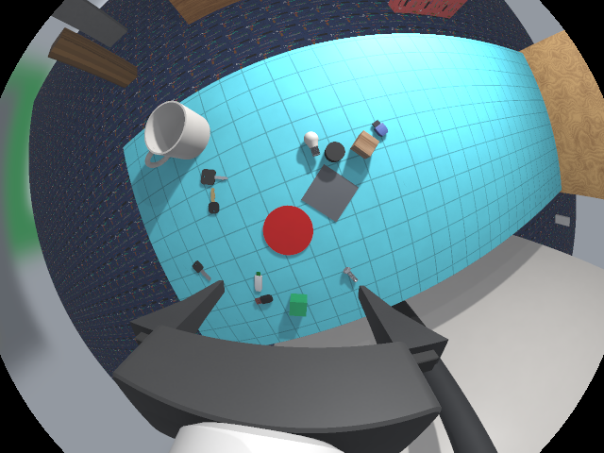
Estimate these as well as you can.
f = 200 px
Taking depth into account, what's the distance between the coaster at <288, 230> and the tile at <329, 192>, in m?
0.094m
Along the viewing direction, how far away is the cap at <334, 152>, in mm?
301mm
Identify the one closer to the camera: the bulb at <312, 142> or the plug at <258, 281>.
the bulb
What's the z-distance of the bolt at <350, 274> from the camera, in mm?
352mm
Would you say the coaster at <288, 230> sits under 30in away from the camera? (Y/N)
Y
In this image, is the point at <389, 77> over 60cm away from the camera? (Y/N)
N
